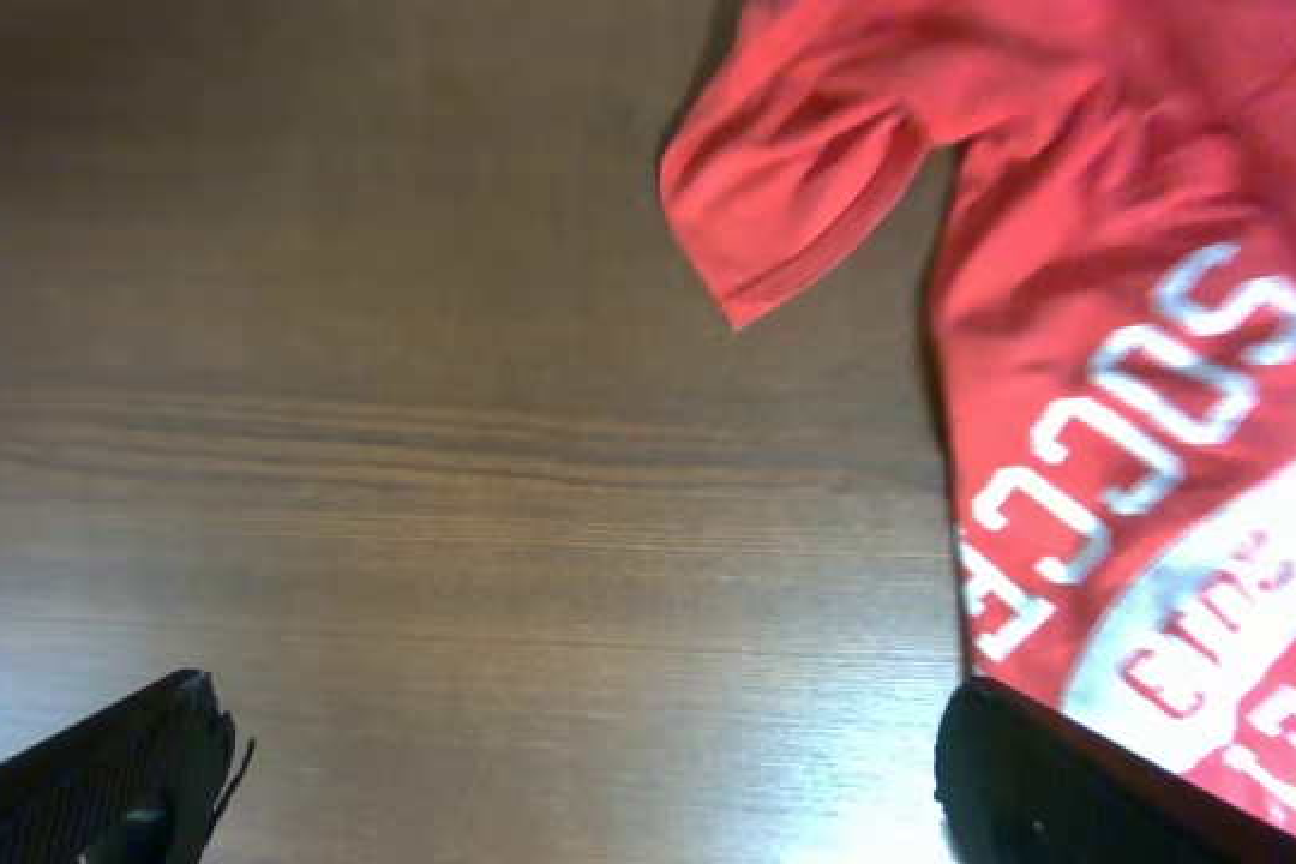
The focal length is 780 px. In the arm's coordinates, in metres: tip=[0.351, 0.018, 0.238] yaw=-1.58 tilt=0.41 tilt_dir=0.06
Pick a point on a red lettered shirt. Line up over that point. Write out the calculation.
Red lettered shirt: pixel (1146, 286)
Where the gripper would land: (600, 497)
Offset right in the picture ≈ 0.208 m
Offset up in the picture ≈ 0.087 m
Picture right, in the arm's axes = (cos(yaw), sin(yaw)) = (cos(-1.58), sin(-1.58)) = (-0.009, -1.000)
Picture up, in the arm's axes = (-sin(yaw), cos(yaw)) = (1.000, -0.009)
Move = offset right × picture right + offset up × picture up = 0.208 × (-0.009, -1.000) + 0.087 × (1.000, -0.009) = (0.085, -0.209) m
Goal = tip + move = (0.351, 0.018) + (0.085, -0.209) = (0.436, -0.191) m
Length of the move = √(0.085² + (-0.209)²) = 0.226 m
Lined up already (within 0.02 m)? 0.226 ≥ 0.02, so no
